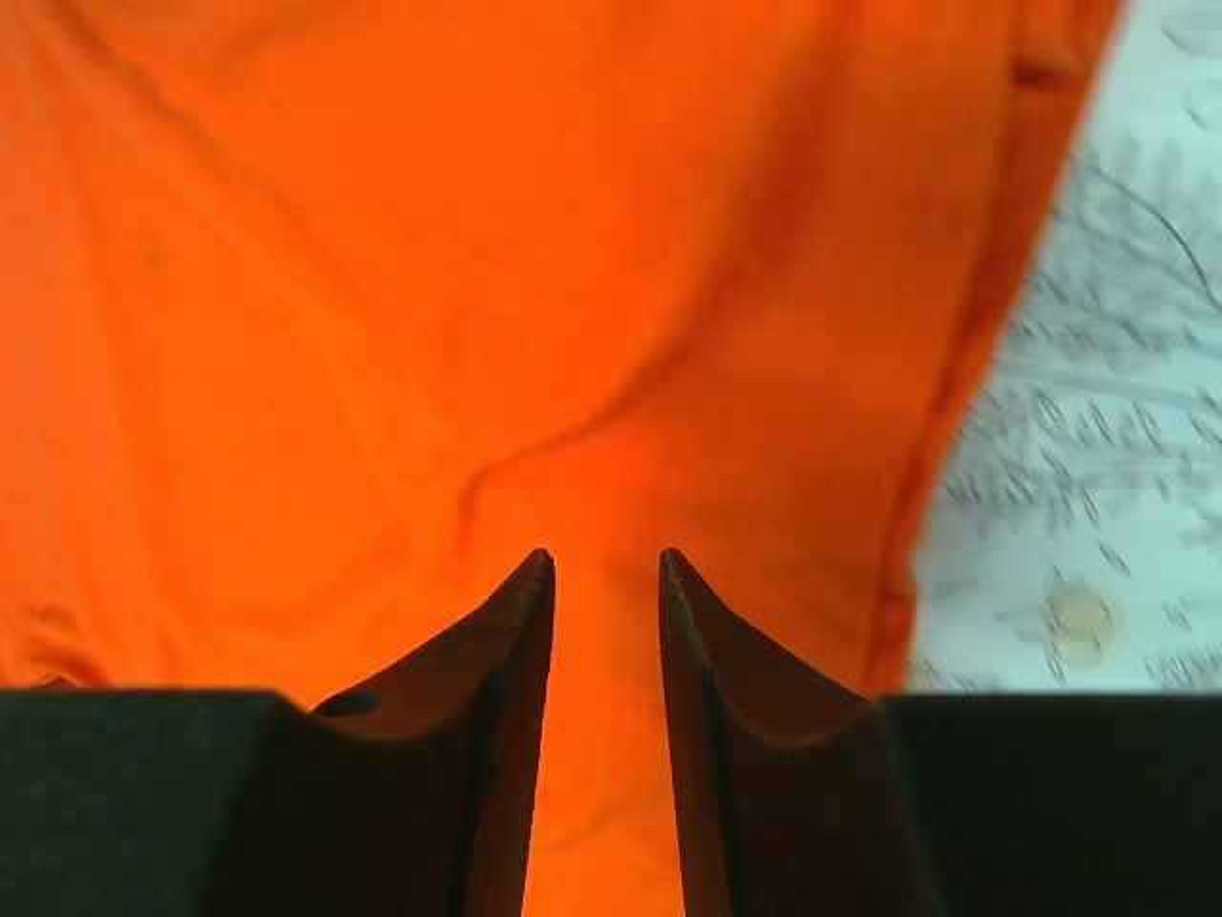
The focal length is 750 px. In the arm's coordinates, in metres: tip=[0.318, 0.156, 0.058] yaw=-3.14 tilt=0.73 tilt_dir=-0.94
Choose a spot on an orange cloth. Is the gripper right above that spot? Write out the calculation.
Orange cloth: pixel (392, 297)
Where the gripper would land: (692, 494)
Error right in the image ≈ -0.092 m
Error up in the image ≈ 0.045 m
Image right, in the arm's axes = (cos(yaw), sin(yaw)) = (cos(-3.14), sin(-3.14)) = (-1.000, -0.002)
Image up, in the arm's axes = (-sin(yaw), cos(yaw)) = (0.002, -1.000)
Move = error right × image right + error up × image up = -0.092 × (-1.000, -0.002) + 0.045 × (0.002, -1.000) = (0.092, -0.045) m
Goal = tip + move = (0.318, 0.156) + (0.092, -0.045) = (0.410, 0.111) m
Length of the move = √(0.092² + (-0.045)²) = 0.102 m
Lined up (within 0.02 m)? 0.102 ≥ 0.02, so no
